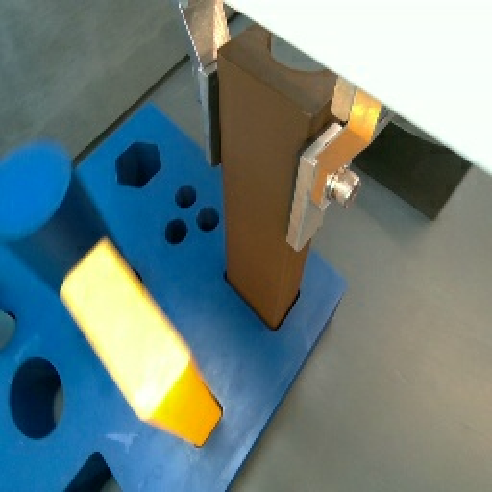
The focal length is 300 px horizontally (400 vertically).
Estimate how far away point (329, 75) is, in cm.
11.7
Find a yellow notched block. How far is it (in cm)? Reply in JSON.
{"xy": [141, 348], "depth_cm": 10.3}
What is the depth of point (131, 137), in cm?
28.4
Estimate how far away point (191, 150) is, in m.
0.273
